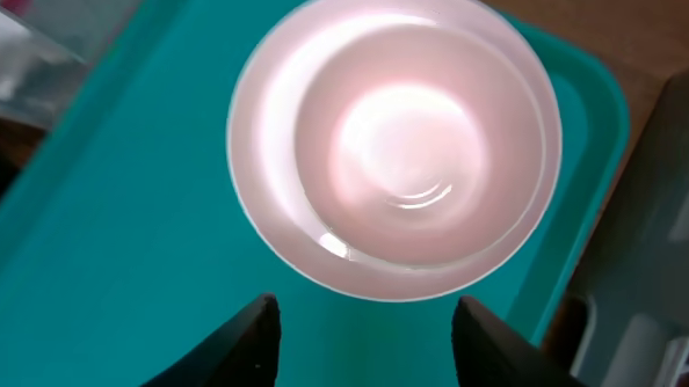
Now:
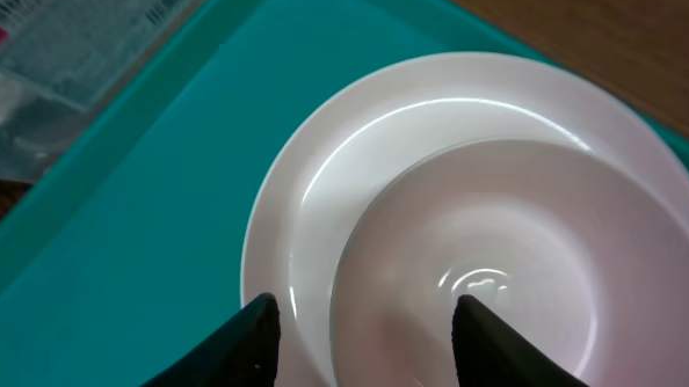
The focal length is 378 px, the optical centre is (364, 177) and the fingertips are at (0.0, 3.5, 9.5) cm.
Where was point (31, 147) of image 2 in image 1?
[42, 104]
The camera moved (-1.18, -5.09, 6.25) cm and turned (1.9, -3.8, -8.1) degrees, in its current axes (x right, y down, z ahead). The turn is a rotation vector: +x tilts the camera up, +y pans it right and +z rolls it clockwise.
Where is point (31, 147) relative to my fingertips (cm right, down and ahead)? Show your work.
Match in image 1: (42, 104)
Lens distortion: small
Corrected for the turn = (42, 104) rotated by (-1.9, 3.8, 8.1) degrees = (97, 80)
Disparity in y = 80 - 147 = -67 px
Pixels from centre = 80 - 177 = -97 px
Depth = (focal length * move down - pixels from centre * move ahead) / disparity = (378 * (-5.09) - (-97) * 6.25) / (-67) = (-1924.02 - (-606.25)) / (-67) = -1317.77 / (-67) = 19.7 cm
Right of the camera: about -17.6 cm
Down from the camera: about -1.6 cm
Offset = (right, down, depth) - fingertips = (-17.6, -1.6, 19.7) - (0.0, 3.5, 9.5) = (-17.6, -5.1, 10.2) cm
Between the fingers? no
